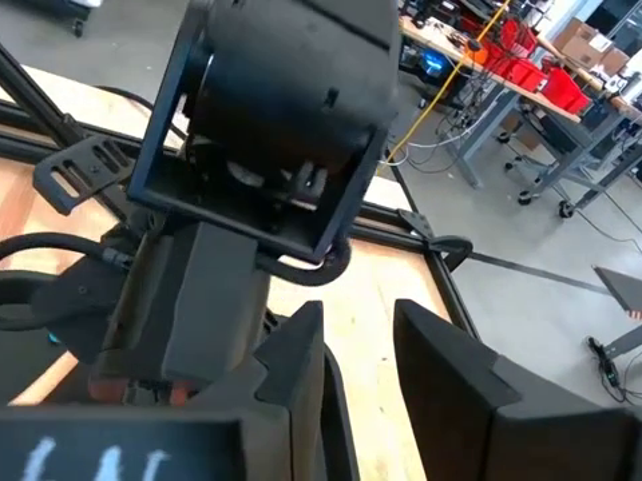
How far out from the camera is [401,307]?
10.0cm

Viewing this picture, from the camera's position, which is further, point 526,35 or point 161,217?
point 526,35

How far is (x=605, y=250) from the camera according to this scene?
3538mm

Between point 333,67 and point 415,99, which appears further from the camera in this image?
point 415,99

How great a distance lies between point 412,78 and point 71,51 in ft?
9.39

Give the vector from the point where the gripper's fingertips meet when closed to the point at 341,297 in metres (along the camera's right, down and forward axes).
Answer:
(0.017, 0.052, 0.432)

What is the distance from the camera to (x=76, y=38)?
82.89 inches

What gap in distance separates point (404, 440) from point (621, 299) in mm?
3218

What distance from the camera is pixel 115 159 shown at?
0.28 meters

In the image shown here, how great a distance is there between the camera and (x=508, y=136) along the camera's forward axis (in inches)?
166.91

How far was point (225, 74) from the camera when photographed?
5.04 inches

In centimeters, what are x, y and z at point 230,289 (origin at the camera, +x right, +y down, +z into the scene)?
(-3.1, 1.7, 14.8)

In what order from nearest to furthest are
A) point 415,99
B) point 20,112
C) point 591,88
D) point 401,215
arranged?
point 20,112 < point 401,215 < point 591,88 < point 415,99

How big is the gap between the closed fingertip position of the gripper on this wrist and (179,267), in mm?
67

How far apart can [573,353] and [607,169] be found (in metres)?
1.93

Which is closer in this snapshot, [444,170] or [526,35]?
[526,35]

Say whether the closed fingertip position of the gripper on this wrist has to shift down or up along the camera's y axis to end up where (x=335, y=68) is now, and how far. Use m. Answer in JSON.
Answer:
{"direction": "up", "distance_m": 0.072}

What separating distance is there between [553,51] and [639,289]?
1870 mm

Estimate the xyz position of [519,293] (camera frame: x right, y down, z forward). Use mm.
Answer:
(1117, 297, 2448)

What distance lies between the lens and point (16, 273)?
35.9 centimetres

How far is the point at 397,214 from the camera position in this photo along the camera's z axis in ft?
2.30

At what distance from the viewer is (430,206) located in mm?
2646

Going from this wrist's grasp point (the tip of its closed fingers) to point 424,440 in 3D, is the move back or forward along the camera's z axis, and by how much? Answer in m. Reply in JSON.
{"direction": "back", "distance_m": 0.026}

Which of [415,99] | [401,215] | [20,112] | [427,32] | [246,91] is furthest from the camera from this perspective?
[415,99]

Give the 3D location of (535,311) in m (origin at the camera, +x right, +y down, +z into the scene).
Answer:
(1.181, 0.394, 2.392)

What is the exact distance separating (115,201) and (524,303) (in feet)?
8.20

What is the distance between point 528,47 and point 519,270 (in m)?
1.29
